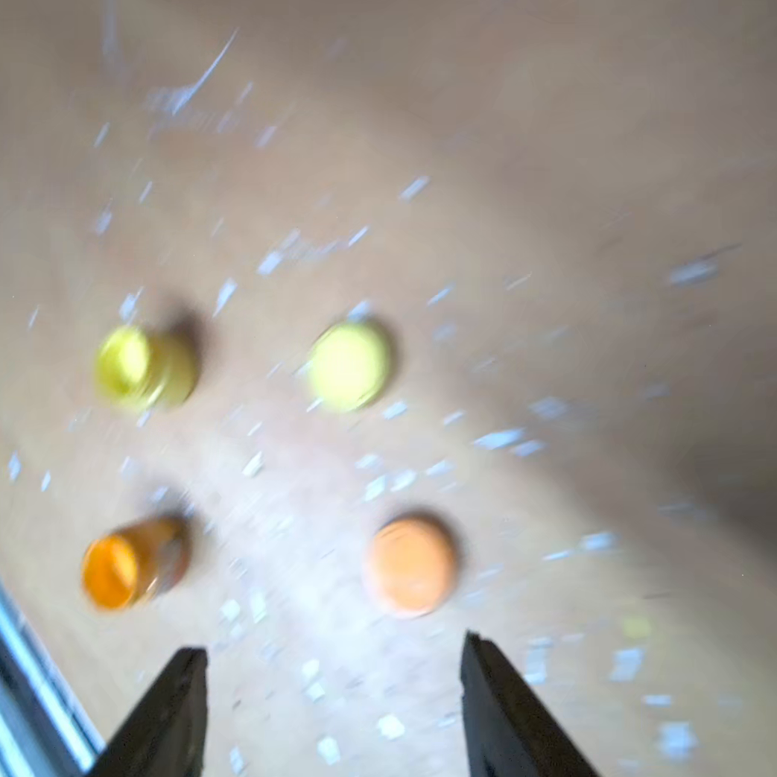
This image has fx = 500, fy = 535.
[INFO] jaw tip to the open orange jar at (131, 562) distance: 14 centimetres
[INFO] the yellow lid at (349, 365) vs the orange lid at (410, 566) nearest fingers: the orange lid
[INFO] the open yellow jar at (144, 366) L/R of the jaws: left
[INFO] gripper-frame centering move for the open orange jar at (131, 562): left: 8 centimetres, then down: 7 centimetres
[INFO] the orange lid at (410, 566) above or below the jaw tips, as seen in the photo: above
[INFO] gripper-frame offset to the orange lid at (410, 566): right: 3 centimetres, then down: 5 centimetres, then forward: 8 centimetres
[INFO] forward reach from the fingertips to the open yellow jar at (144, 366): 13 centimetres
